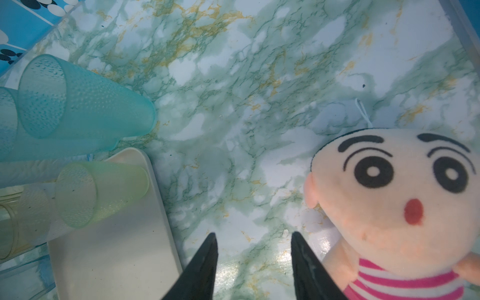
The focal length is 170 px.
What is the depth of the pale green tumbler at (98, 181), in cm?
19.7
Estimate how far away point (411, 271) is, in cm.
11.8
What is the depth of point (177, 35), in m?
0.26
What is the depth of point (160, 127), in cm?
26.9
